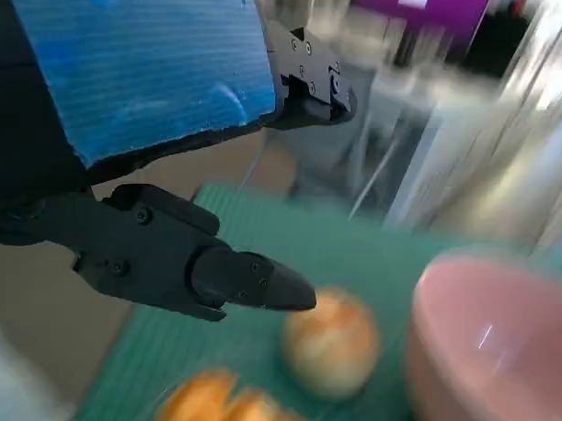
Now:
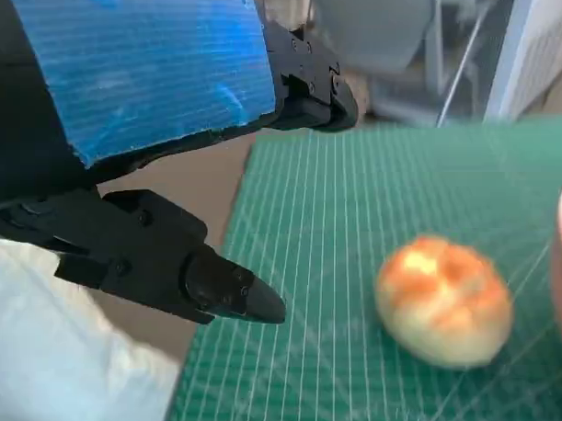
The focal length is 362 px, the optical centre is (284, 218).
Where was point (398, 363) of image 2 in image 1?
[287, 387]
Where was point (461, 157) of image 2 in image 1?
[359, 247]
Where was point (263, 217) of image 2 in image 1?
hidden
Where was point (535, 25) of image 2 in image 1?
[430, 166]
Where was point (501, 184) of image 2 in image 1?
[383, 274]
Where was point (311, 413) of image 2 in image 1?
hidden
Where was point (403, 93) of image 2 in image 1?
[324, 186]
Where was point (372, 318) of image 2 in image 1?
[271, 352]
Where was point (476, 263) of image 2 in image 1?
[355, 320]
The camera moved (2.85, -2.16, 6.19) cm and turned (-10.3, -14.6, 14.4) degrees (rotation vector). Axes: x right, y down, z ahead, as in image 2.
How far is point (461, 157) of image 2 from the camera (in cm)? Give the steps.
In image 1: (359, 247)
Lens distortion: small
Without the rotation = (359, 247) rotated by (10.3, 14.6, -14.4) degrees = (460, 148)
Shift in y = 148 - 157 = -9 px, too small to triangulate
Depth by eye ~ 37.1 cm
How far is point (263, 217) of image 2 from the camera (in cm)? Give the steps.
In image 1: hidden, so can't triangulate
Depth by eye ~ 33.8 cm
